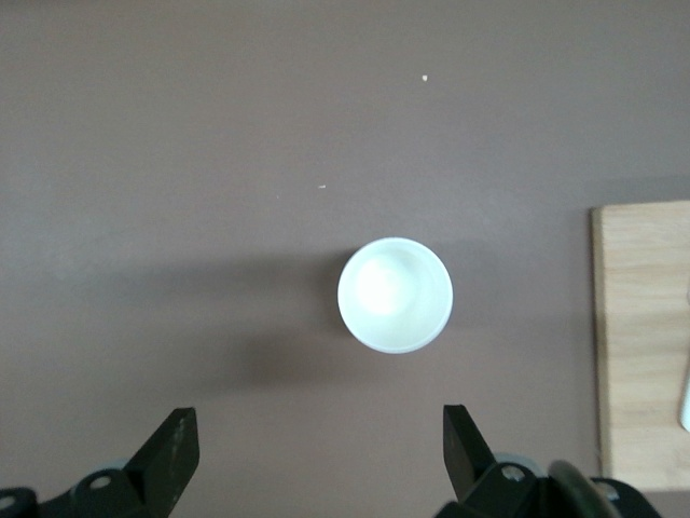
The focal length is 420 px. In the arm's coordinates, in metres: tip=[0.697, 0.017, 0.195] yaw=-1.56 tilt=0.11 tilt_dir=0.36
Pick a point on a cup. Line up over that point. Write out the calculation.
Cup: at (396, 294)
Spot straight below the gripper: (342, 327)
Error right in the picture ≈ 0.046 m
Error up in the picture ≈ 0.030 m
Picture right, in the arm's axes = (cos(yaw), sin(yaw)) = (cos(-1.56), sin(-1.56)) = (0.011, -1.000)
Picture up, in the arm's axes = (-sin(yaw), cos(yaw)) = (1.000, 0.011)
Move = error right × picture right + error up × picture up = 0.046 × (0.011, -1.000) + 0.030 × (1.000, 0.011) = (0.031, -0.046) m
New position = tip + move = (0.697, 0.017) + (0.031, -0.046) = (0.728, -0.029) m
Distance to move = √(0.031² + (-0.046)²) = 0.055 m
Lined up before moving (within 0.02 m)? 0.055 ≥ 0.02, so no
